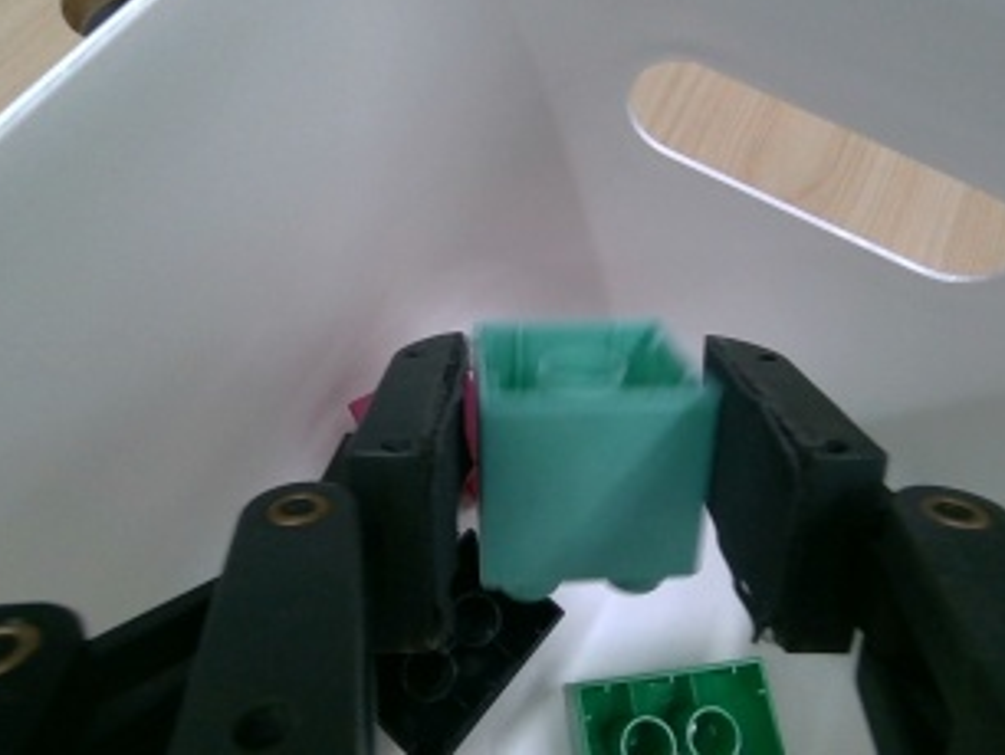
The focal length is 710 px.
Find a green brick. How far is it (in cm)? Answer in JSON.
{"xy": [671, 713], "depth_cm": 17.0}
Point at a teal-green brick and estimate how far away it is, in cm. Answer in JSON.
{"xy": [586, 461], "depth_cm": 9.6}
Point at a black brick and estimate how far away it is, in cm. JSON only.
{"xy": [471, 658], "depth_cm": 16.9}
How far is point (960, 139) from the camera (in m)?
0.121
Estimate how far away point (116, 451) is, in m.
0.119
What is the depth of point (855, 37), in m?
0.115
